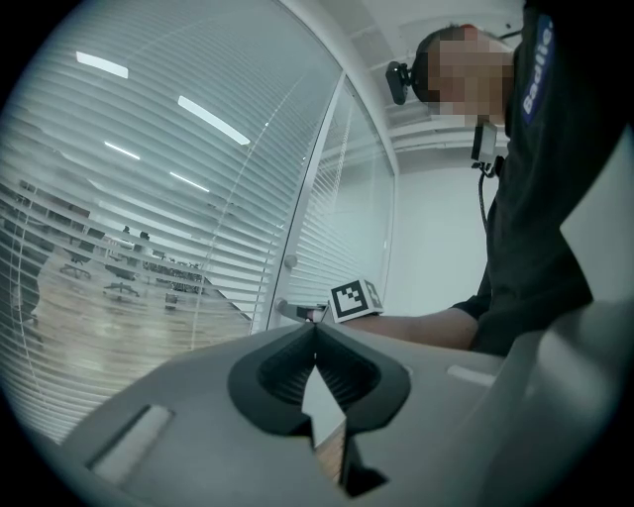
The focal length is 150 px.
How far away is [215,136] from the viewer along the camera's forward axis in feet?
0.605

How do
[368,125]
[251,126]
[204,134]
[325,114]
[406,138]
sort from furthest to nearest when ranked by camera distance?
[406,138], [368,125], [325,114], [251,126], [204,134]

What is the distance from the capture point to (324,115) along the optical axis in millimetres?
359

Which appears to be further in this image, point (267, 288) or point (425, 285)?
point (425, 285)

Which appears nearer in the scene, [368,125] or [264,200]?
[264,200]

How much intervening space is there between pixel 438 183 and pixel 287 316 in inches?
59.64

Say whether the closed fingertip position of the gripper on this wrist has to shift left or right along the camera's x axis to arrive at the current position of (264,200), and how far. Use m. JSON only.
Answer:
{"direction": "left", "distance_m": 0.107}

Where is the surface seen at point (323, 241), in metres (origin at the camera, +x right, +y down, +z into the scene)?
(0.017, -0.032, 0.409)

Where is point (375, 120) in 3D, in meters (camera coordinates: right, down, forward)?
(0.378, -0.856, 0.738)

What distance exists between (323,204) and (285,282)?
239 mm

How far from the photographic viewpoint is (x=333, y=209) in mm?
440

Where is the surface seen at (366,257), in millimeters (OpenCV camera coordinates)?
(217, 23, 648)

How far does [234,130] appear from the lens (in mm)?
206

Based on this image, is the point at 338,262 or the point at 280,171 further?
the point at 338,262

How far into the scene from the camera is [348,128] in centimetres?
50.8

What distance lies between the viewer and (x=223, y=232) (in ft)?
0.717

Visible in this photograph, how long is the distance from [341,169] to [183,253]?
1.613ft

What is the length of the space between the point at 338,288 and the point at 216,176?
27.7 cm

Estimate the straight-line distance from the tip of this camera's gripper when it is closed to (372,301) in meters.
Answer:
0.147

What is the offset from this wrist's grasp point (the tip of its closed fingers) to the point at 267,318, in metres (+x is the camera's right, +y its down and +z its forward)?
(-0.102, 0.072, 0.154)

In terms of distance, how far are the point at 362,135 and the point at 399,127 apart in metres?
0.703

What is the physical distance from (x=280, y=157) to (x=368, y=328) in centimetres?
36.1

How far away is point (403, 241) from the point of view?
98.9 centimetres

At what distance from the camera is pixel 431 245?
0.888 m

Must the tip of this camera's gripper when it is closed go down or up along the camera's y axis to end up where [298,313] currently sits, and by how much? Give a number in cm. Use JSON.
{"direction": "down", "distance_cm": 6.4}

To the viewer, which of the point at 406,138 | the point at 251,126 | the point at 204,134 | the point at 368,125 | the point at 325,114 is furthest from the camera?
the point at 406,138

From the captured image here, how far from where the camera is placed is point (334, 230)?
0.452m
